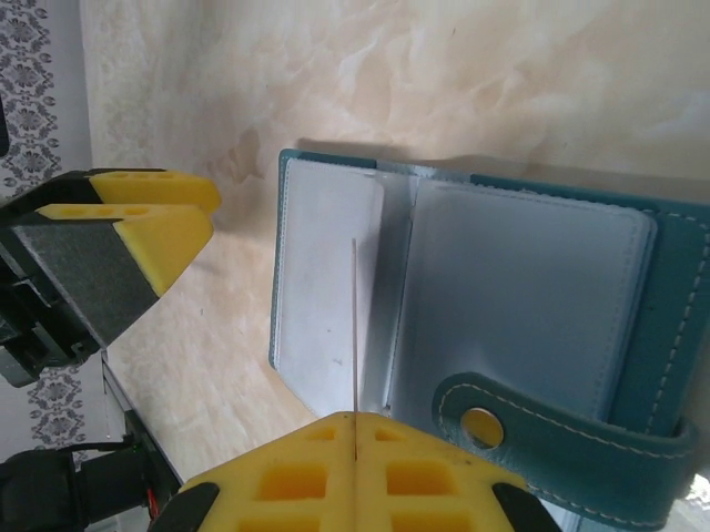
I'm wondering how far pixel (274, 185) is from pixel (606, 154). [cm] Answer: 15.2 centimeters
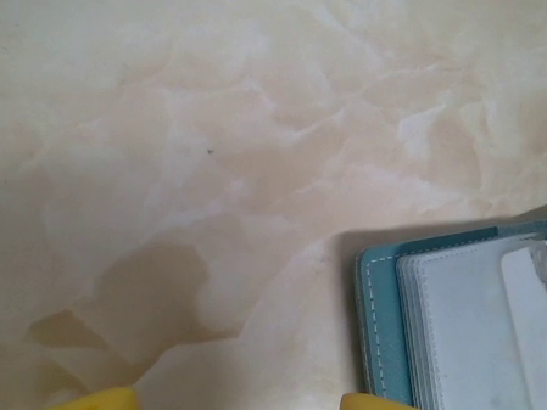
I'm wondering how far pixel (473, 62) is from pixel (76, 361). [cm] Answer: 14.7 centimeters
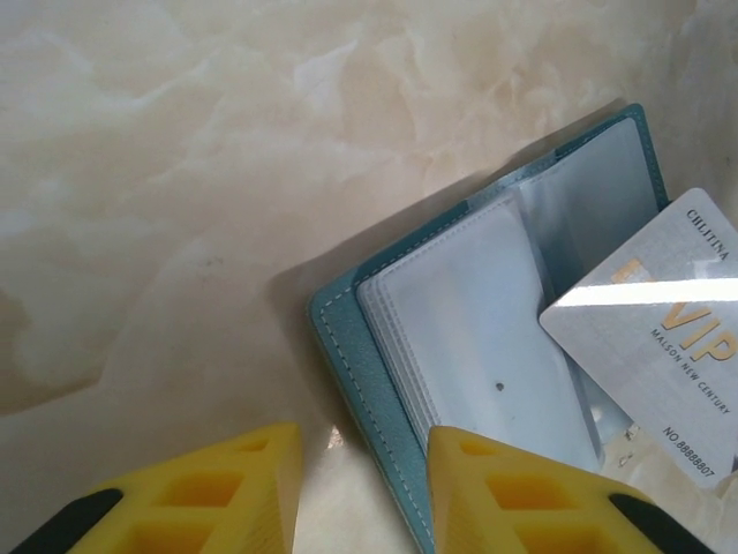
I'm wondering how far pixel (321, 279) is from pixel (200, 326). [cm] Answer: 2.9 centimeters
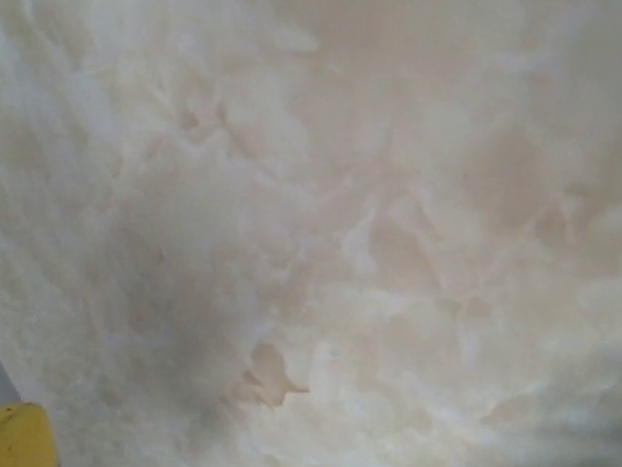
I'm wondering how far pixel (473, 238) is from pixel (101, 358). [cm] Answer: 32.7 centimeters
